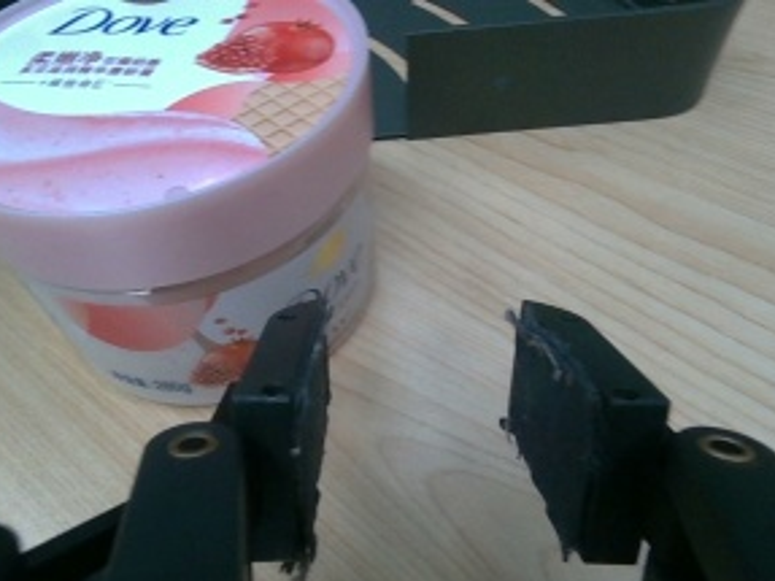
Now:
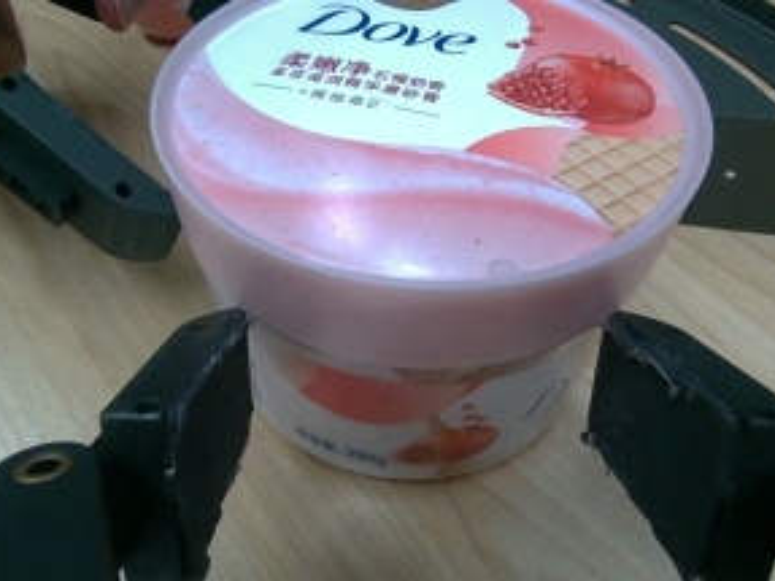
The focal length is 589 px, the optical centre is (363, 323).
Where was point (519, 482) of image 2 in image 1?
[357, 368]
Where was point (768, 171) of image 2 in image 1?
[531, 71]
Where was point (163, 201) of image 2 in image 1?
moved
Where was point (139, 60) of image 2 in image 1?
out of view
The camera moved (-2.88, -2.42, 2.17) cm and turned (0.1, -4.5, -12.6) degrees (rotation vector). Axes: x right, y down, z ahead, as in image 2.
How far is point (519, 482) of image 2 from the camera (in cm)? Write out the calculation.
In image 1: (357, 368)
Lens distortion: small
With the camera's turn undone = (357, 368) rotated by (-0.1, 4.5, 12.6) degrees = (393, 372)
Disparity in x = 393 - 519 = -126 px
Pixels from centre = 393 - 363 = 30 px
Depth = (focal length * move right - pixels from centre * move ahead) / disparity = (589 * (-2.88) - 30 * 2.17) / (-126) = (-1696.32 - 65.1) / (-126) = -1761.42 / (-126) = 14.0 cm
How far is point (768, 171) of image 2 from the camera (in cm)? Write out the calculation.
In image 1: (531, 71)
Lens distortion: small
With the camera's turn undone = (531, 71) rotated by (-0.1, 4.5, 12.6) degrees = (635, 114)
Disparity in x = 635 - 768 = -133 px
Pixels from centre = 635 - 363 = 272 px
Depth = (focal length * move right - pixels from centre * move ahead) / disparity = (589 * (-2.88) - 272 * 2.17) / (-133) = (-1696.32 - 590.24) / (-133) = -2286.56 / (-133) = 17.2 cm
